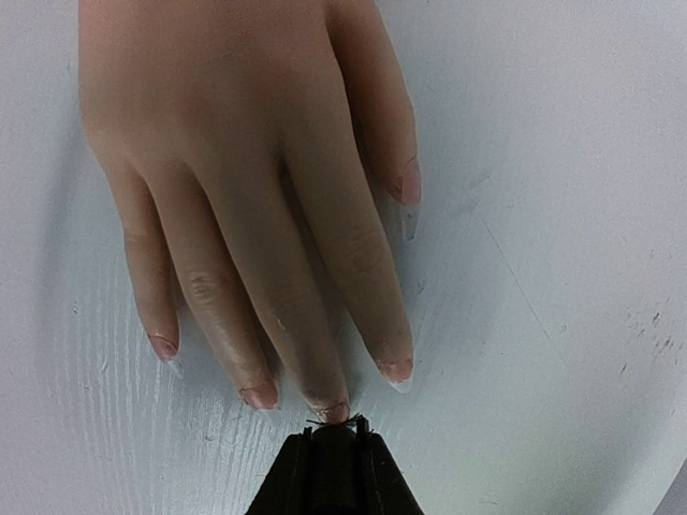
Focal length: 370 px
camera to the point at (x=117, y=451) longer than camera to the point at (x=145, y=112)? (yes/no) -> yes
Please verify whether the lens is less than 9 inches from the point at (x=337, y=343). (yes/no) -> yes
What margin of depth does the point at (x=570, y=409) have over the point at (x=136, y=243)? -> Roughly 1.9 inches farther from the camera.
How far from the camera would you say the point at (x=181, y=454) is? -> Roughly 4.5 inches from the viewpoint.
is the point at (x=221, y=329) further away than 8 inches from cam
(yes/no) -> no
Give an estimate of the distance between the point at (x=570, y=409) and the point at (x=337, y=343). -> 4.7 inches or so.
